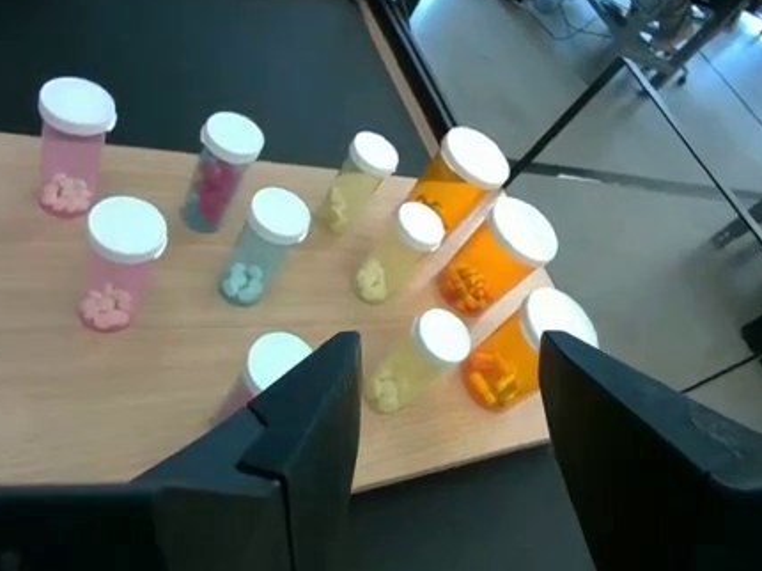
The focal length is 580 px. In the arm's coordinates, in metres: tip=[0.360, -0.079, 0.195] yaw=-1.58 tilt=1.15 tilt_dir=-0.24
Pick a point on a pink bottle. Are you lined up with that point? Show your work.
Pink bottle: at (126, 231)
Spot straight below the gripper: (243, 567)
Gap right in the picture ≈ -0.076 m
Gap up in the picture ≈ 0.087 m
Picture right, in the arm's axes = (cos(yaw), sin(yaw)) = (cos(-1.58), sin(-1.58)) = (-0.009, -1.000)
Picture up, in the arm's axes = (-sin(yaw), cos(yaw)) = (1.000, -0.009)
Move = gap right · picture right + gap up · picture up = -0.076 · (-0.009, -1.000) + 0.087 · (1.000, -0.009) = (0.088, 0.075) m
Target = tip + move = (0.360, -0.079) + (0.088, 0.075) = (0.448, -0.004) m
Distance to move = √(0.088² + 0.075²) = 0.116 m
Lined up (within 0.02 m)? 0.116 ≥ 0.02, so no
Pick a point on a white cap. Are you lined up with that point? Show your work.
White cap: at (77, 101)
Spot straight below the gripper: (243, 567)
Gap right in the picture ≈ -0.112 m
Gap up in the picture ≈ 0.141 m
Picture right, in the arm's axes = (cos(yaw), sin(yaw)) = (cos(-1.58), sin(-1.58)) = (-0.009, -1.000)
Picture up, in the arm's axes = (-sin(yaw), cos(yaw)) = (1.000, -0.009)
Move = gap right · picture right + gap up · picture up = -0.112 · (-0.009, -1.000) + 0.141 · (1.000, -0.009) = (0.142, 0.111) m
Target = tip + move = (0.360, -0.079) + (0.142, 0.111) = (0.502, 0.032) m
Distance to move = √(0.142² + 0.111²) = 0.180 m
Lined up (within 0.02 m)? 0.180 ≥ 0.02, so no
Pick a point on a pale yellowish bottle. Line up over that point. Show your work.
Pale yellowish bottle: at (410, 240)
Spot straight below the gripper: (243, 567)
Gap right in the picture ≈ 0.042 m
Gap up in the picture ≈ 0.140 m
Picture right, in the arm's axes = (cos(yaw), sin(yaw)) = (cos(-1.58), sin(-1.58)) = (-0.009, -1.000)
Picture up, in the arm's axes = (-sin(yaw), cos(yaw)) = (1.000, -0.009)
Move = gap right · picture right + gap up · picture up = 0.042 · (-0.009, -1.000) + 0.140 · (1.000, -0.009) = (0.140, -0.043) m
Target = tip + move = (0.360, -0.079) + (0.140, -0.043) = (0.500, -0.122) m
Distance to move = √(0.140² + (-0.043)²) = 0.146 m
Lined up already (within 0.02 m)? 0.146 ≥ 0.02, so no
